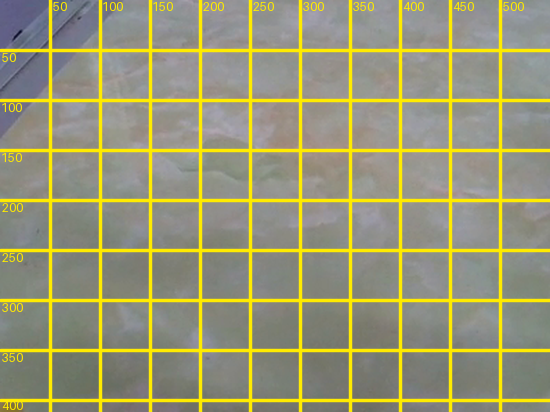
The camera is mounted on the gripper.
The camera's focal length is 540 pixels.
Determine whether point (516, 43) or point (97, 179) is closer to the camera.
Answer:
point (97, 179)
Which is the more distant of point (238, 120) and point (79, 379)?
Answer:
point (238, 120)
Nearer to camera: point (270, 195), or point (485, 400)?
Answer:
point (485, 400)
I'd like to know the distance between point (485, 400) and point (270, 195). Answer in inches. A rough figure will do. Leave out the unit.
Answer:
5
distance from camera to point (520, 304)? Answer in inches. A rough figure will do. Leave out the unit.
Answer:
8
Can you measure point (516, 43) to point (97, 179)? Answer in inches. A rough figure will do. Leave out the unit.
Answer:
10
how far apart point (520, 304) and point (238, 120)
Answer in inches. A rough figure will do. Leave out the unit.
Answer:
6
